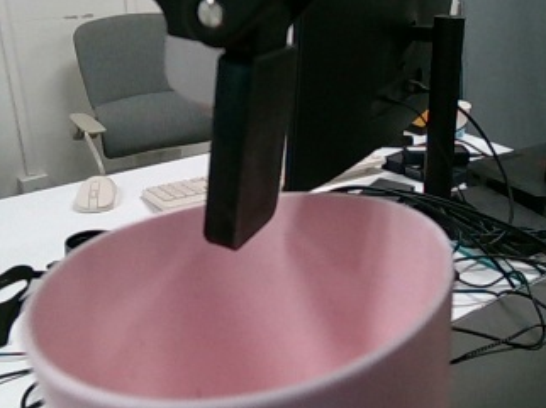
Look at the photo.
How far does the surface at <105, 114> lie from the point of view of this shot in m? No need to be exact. 2.08 meters.
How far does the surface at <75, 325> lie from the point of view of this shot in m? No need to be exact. 0.12 meters.
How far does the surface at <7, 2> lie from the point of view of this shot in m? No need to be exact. 2.05 meters.
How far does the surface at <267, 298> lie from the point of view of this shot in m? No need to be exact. 0.14 meters.
